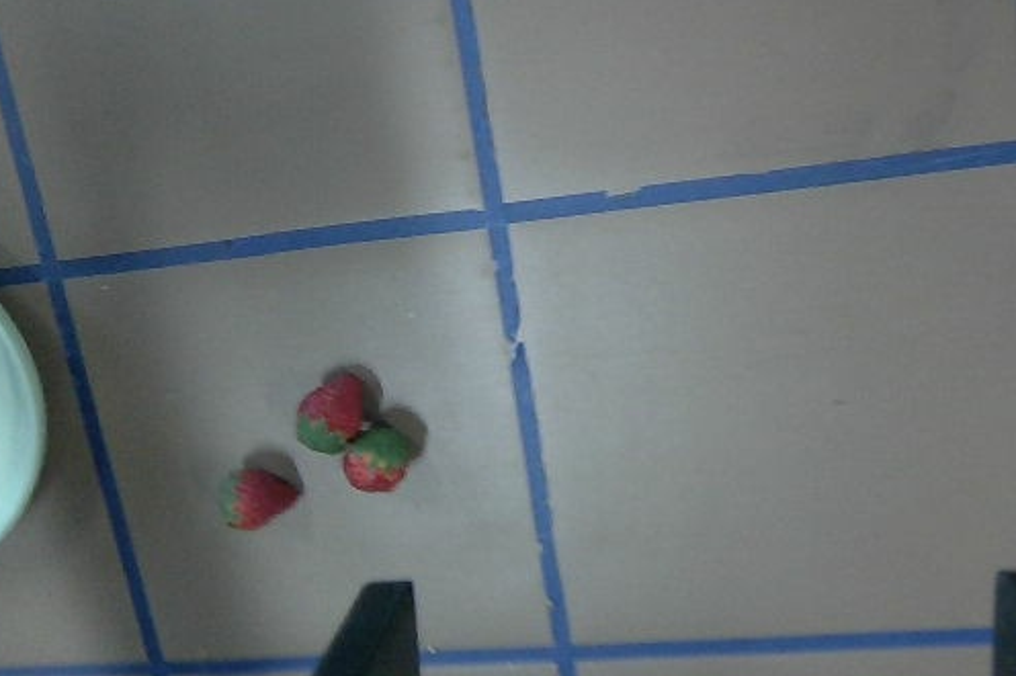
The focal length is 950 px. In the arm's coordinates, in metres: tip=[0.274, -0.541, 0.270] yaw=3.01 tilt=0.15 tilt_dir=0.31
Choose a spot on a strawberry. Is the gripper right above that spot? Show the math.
Strawberry: at (252, 496)
Spot straight below the gripper: (743, 275)
Gap right in the picture: about -0.242 m
Gap up in the picture: about -0.109 m
Picture right, in the arm's axes = (cos(yaw), sin(yaw)) = (cos(3.01), sin(3.01)) = (-0.991, 0.131)
Picture up, in the arm's axes = (-sin(yaw), cos(yaw)) = (-0.131, -0.991)
Move = gap right * picture right + gap up * picture up = -0.242 * (-0.991, 0.131) + (-0.109) * (-0.131, -0.991) = (0.254, 0.076) m
Target = tip + move = (0.274, -0.541) + (0.254, 0.076) = (0.528, -0.465) m
Length of the move = sqrt(0.254^2 + 0.076^2) = 0.265 m
Lined up (within 0.02 m)? 0.265 >= 0.02, so no
